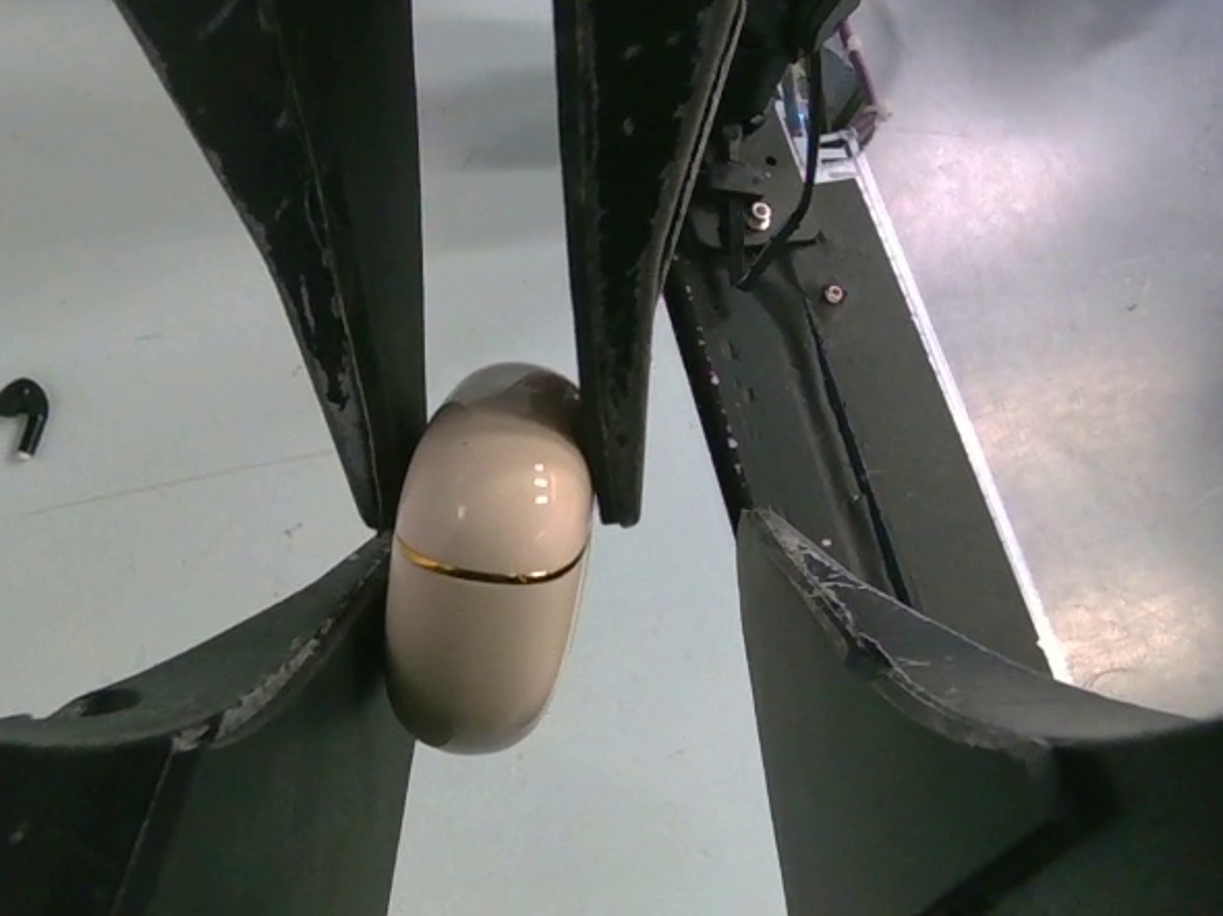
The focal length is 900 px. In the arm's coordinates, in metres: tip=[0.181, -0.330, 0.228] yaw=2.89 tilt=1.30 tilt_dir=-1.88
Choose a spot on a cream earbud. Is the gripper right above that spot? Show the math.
Cream earbud: pixel (494, 521)
Spot straight below the gripper: (585, 533)
Offset right in the picture: about -0.019 m
Offset up in the picture: about -0.014 m
Picture right, in the arm's axes = (cos(yaw), sin(yaw)) = (cos(2.89), sin(2.89)) = (-0.969, 0.249)
Picture up, in the arm's axes = (-sin(yaw), cos(yaw)) = (-0.249, -0.969)
Move = offset right * picture right + offset up * picture up = -0.019 * (-0.969, 0.249) + (-0.014) * (-0.249, -0.969) = (0.022, 0.009) m
New position = tip + move = (0.181, -0.330) + (0.022, 0.009) = (0.203, -0.321) m
Length of the move = sqrt(0.022^2 + 0.009^2) = 0.024 m
Lined up (within 0.02 m)? 0.024 >= 0.02, so no
